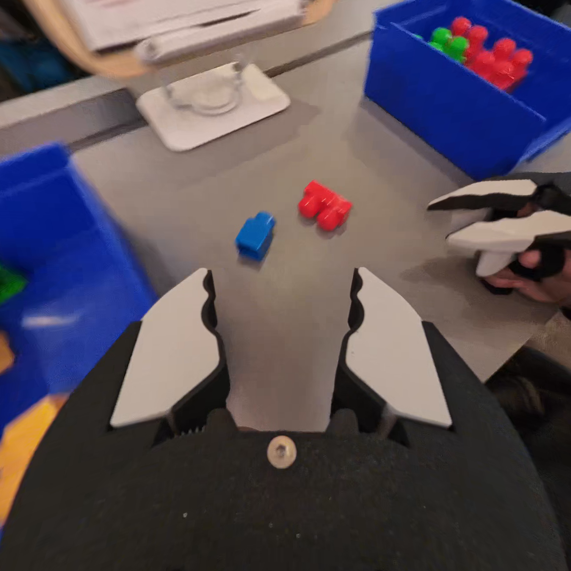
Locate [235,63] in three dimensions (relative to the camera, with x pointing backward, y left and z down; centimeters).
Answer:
(-41.9, 8.8, -38.8)

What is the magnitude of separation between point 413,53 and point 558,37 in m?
0.22

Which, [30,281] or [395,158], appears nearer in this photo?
[30,281]

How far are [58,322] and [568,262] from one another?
506 mm

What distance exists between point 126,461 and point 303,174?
0.38 meters

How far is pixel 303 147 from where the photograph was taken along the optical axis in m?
0.38

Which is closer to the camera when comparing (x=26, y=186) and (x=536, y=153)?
(x=26, y=186)

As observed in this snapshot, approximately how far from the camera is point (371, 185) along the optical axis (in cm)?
35.7

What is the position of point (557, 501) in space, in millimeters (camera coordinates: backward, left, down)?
(-214, -242, 193)

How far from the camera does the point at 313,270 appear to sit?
301 millimetres

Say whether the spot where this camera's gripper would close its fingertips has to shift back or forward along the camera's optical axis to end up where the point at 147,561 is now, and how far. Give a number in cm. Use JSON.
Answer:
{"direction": "back", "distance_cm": 10.7}

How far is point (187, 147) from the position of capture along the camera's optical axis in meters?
0.37

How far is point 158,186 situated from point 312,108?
296 millimetres

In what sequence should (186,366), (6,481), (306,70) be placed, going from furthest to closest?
(306,70) > (6,481) > (186,366)

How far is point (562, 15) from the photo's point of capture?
6.591 ft

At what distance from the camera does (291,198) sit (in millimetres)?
345

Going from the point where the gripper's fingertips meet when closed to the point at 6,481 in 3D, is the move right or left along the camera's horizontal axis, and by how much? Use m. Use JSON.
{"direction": "left", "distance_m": 0.216}

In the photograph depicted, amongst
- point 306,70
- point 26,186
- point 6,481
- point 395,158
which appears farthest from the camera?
point 306,70

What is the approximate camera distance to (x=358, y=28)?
0.53m

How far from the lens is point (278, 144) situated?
1.266ft

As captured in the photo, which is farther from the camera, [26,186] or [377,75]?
[377,75]

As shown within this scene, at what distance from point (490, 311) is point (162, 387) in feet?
1.16

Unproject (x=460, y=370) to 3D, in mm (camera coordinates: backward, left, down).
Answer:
(-70, -51, 25)

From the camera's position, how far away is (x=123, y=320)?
0.886ft

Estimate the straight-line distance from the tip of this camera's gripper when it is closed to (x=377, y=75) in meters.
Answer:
0.45

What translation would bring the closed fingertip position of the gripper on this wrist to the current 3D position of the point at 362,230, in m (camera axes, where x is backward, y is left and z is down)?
(-0.183, -0.106, -0.066)

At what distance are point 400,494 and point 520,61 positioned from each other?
1.913ft
